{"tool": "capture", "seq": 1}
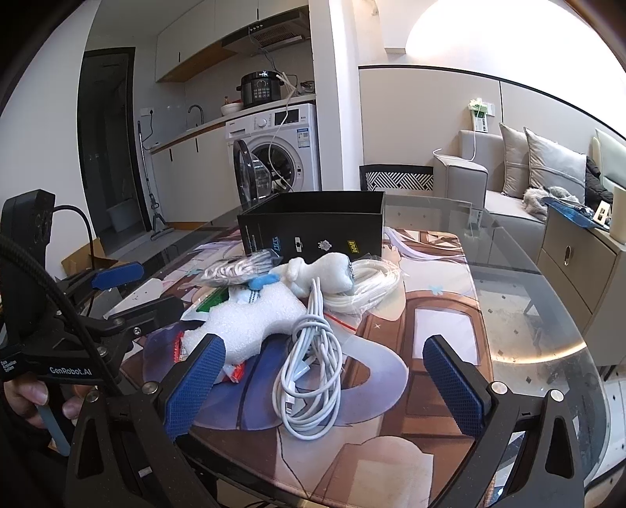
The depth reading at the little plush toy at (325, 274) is 21.1 cm.
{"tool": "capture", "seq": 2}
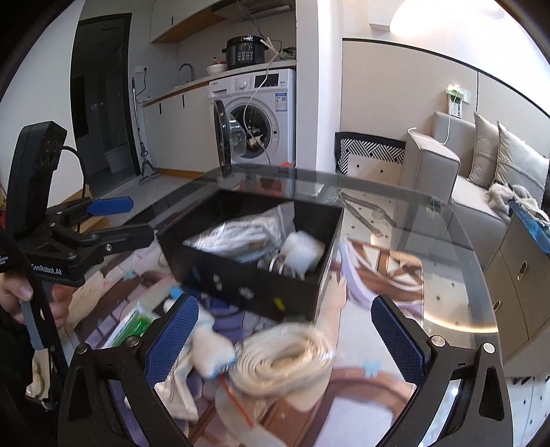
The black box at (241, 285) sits 18.0 cm from the camera.
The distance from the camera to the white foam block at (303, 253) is 18.2 cm.
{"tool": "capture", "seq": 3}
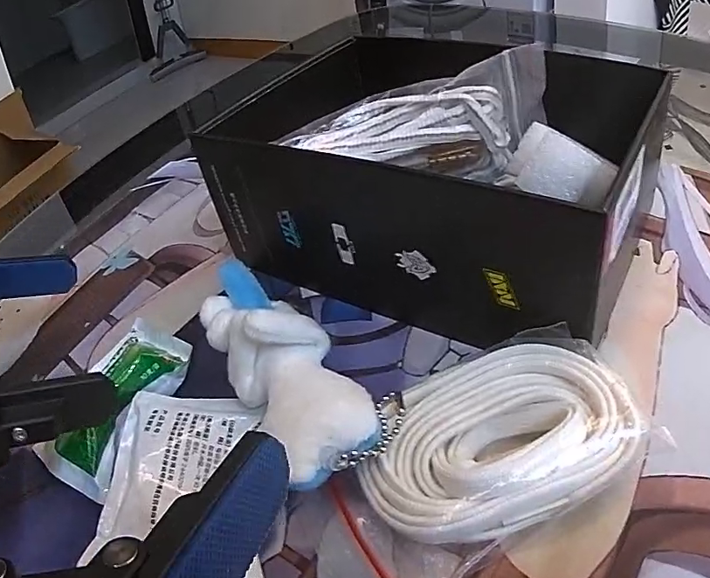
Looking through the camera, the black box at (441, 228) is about 16.7 cm away.
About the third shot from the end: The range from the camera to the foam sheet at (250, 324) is 15.4 cm.
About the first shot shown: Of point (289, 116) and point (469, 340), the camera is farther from point (289, 116).
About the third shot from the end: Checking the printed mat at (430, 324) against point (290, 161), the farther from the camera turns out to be point (290, 161).
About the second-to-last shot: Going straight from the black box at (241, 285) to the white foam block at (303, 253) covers 6.1 cm.
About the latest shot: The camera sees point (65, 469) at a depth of 17.8 cm.
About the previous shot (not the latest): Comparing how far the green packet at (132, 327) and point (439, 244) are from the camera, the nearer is the green packet at (132, 327).
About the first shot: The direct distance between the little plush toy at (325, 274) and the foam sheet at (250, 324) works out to 8.3 cm.
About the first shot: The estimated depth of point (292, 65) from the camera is 134.1 cm.
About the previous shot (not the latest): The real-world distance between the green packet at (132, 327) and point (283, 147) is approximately 115.6 cm.
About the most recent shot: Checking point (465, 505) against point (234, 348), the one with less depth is point (465, 505).
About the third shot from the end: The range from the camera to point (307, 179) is 126.9 cm.
